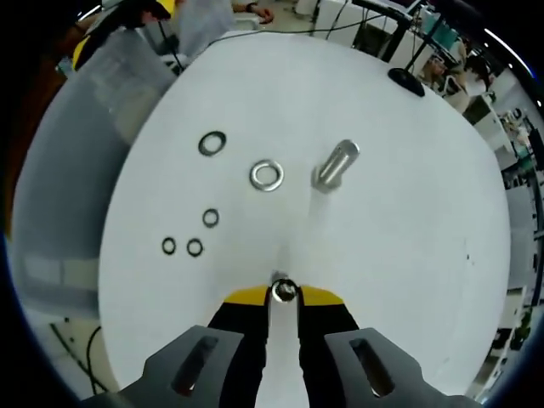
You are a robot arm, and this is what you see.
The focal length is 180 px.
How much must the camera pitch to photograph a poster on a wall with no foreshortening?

74°

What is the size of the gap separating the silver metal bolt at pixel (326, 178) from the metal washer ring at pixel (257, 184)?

3.1 centimeters

